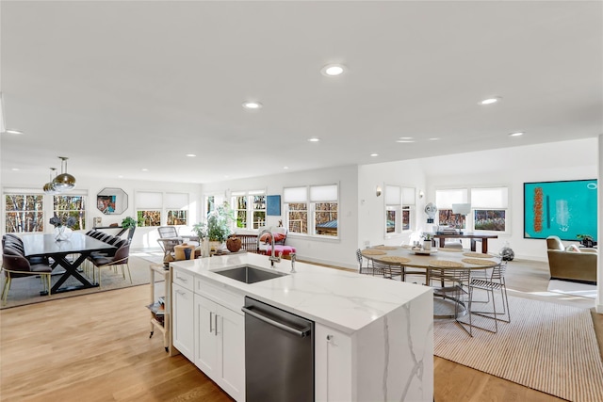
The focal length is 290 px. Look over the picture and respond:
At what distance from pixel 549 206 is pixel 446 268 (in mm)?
6050

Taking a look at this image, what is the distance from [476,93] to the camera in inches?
95.2

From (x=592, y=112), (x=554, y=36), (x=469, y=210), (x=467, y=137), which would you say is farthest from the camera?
(x=469, y=210)

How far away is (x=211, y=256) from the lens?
3307 mm

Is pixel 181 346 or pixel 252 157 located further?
pixel 252 157

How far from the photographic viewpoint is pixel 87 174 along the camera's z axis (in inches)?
330

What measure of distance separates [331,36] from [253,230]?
26.7ft

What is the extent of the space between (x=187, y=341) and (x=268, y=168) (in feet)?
16.3

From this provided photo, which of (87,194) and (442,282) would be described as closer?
(442,282)

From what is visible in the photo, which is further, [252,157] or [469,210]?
[469,210]

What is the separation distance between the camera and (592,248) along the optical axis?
20.0ft

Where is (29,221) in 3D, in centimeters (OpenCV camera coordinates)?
(-768, 59, 820)

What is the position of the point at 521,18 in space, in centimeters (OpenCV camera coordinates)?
(110, -91, 145)

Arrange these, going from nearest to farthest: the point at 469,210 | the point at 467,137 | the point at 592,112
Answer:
the point at 592,112 < the point at 467,137 < the point at 469,210

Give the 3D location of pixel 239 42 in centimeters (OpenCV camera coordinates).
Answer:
(-36, -91, 167)

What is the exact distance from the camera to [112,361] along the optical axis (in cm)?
265

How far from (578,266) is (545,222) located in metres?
2.37

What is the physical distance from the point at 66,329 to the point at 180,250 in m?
1.72

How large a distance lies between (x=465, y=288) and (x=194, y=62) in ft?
18.2

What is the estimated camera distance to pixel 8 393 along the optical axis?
2.22m

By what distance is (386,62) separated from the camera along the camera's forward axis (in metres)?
1.90

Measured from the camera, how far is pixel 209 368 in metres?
2.26

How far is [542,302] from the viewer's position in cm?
426
